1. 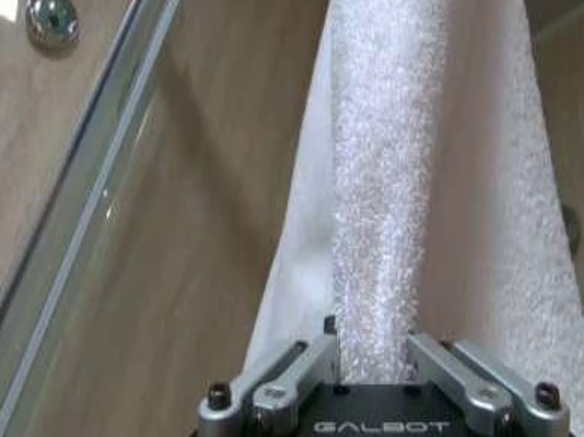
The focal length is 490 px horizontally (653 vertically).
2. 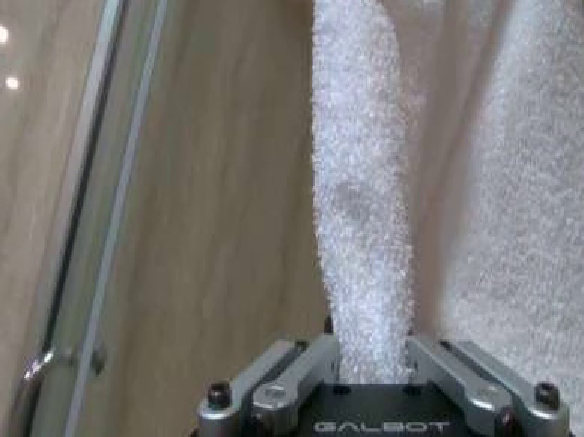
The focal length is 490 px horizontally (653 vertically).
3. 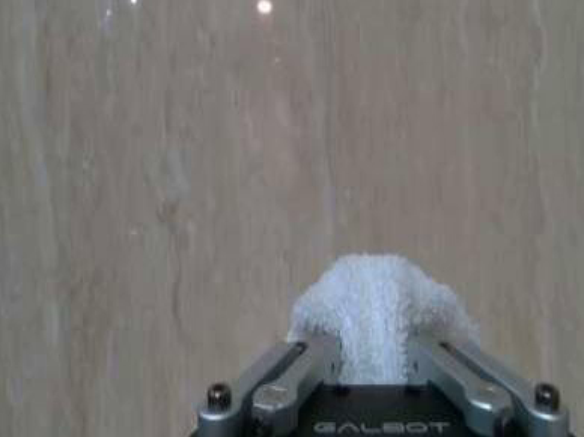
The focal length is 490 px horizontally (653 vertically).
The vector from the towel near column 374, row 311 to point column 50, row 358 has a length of 18.7 cm.
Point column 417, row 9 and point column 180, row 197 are 15.2 cm apart.
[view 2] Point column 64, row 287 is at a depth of 57.4 cm.
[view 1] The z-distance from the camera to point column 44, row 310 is 49.2 cm.
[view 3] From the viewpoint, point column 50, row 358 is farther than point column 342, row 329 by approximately 9.9 cm.
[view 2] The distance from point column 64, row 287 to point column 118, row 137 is 13.9 cm.
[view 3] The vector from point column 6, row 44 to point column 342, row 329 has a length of 22.0 cm.
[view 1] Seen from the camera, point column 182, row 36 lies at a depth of 103.7 cm.
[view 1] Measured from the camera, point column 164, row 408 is 95.4 cm away.
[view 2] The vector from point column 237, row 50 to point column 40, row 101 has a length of 37.3 cm.
